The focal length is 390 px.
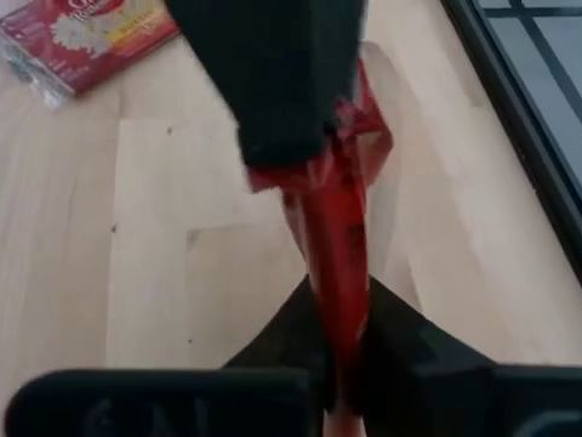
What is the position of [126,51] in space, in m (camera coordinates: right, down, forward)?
(-0.129, -0.131, 0.306)

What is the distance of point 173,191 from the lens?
26.1 centimetres

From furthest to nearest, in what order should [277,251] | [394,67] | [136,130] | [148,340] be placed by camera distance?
[394,67] → [136,130] → [277,251] → [148,340]

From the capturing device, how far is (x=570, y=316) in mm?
243

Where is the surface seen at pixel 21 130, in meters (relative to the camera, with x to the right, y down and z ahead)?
(-0.190, -0.062, 0.273)

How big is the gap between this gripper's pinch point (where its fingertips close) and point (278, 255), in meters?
0.139

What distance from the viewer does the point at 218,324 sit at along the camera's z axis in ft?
0.735

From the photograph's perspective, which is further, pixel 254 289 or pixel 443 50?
pixel 443 50

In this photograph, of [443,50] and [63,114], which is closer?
[63,114]

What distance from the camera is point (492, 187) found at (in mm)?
284

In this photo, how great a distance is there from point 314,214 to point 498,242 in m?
0.244

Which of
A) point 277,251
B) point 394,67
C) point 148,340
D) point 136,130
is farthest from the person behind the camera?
point 394,67

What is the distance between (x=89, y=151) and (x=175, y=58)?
105 mm

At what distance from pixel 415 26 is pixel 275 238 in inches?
9.92

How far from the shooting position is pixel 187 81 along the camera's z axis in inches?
12.06

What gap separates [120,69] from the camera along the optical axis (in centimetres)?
30.6

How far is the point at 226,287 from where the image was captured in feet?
0.769

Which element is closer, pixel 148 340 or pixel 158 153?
pixel 148 340

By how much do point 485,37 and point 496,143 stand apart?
0.111m

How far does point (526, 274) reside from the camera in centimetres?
25.4

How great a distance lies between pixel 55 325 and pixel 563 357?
295 millimetres

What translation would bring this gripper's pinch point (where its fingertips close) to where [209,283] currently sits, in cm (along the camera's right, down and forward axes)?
(-6.0, 1.9, 12.6)

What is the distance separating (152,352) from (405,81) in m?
0.278

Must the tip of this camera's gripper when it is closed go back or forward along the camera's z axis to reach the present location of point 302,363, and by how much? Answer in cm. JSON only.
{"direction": "back", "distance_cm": 5.0}

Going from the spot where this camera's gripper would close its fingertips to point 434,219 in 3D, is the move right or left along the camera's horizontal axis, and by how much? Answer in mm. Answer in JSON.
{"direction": "right", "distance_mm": 88}

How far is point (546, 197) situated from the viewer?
0.916ft

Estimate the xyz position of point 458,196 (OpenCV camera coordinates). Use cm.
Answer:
(11.9, -1.6, 27.8)
